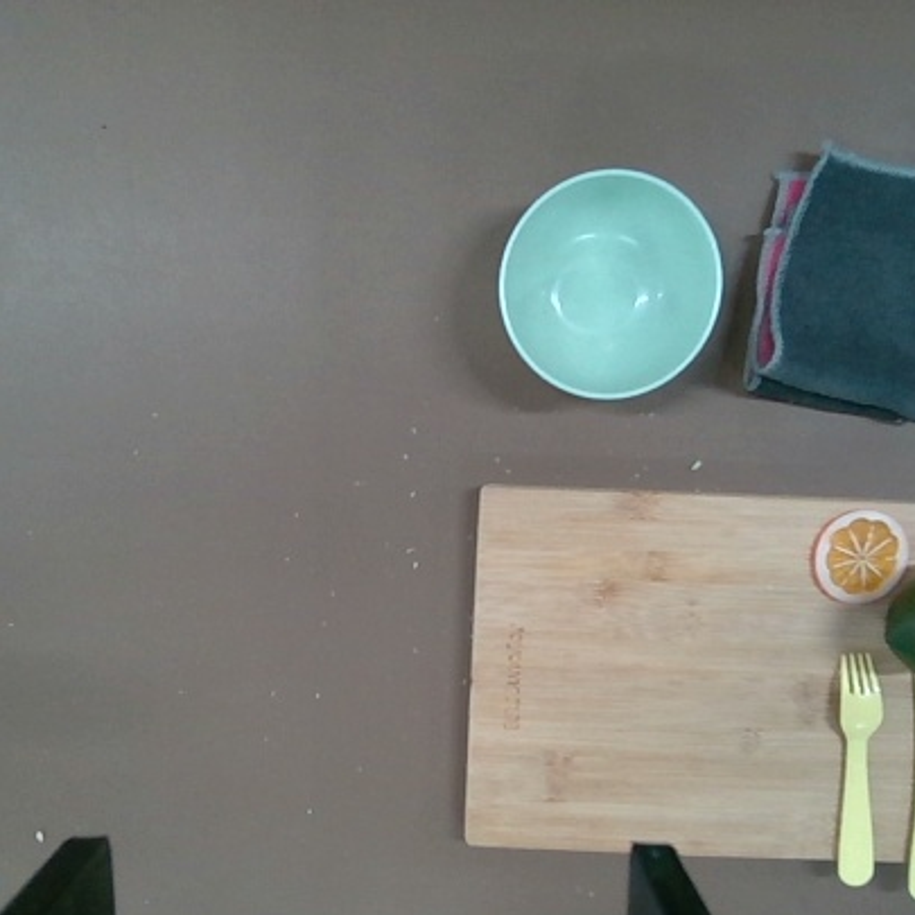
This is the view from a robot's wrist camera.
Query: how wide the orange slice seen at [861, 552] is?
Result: About 5.6 centimeters, judging by the image.
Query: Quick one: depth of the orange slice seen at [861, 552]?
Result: Depth: 52.3 centimeters.
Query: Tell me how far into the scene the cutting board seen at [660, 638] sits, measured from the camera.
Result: Looks like 54.1 centimeters.
